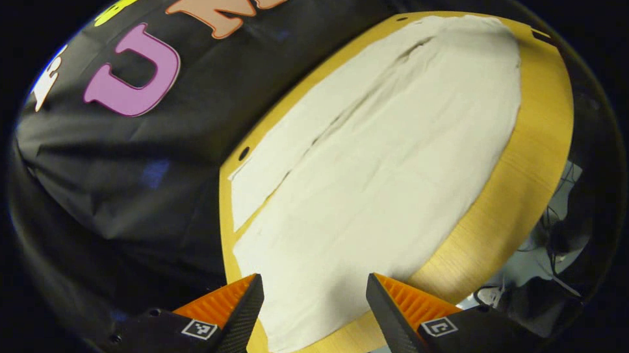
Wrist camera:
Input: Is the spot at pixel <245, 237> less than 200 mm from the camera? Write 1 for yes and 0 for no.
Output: 0
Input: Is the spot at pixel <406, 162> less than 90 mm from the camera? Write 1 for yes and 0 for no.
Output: 0
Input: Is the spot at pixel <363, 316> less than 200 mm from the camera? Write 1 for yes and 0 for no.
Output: 1
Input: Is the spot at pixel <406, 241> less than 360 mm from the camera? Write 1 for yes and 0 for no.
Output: 1
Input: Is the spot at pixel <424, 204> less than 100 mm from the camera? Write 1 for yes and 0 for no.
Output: 0
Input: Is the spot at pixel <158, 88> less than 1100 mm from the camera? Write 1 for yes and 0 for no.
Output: 1
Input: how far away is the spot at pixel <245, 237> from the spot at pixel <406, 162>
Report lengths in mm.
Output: They're about 286 mm apart.
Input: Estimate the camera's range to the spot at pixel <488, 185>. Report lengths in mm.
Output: Roughly 131 mm from the viewpoint.
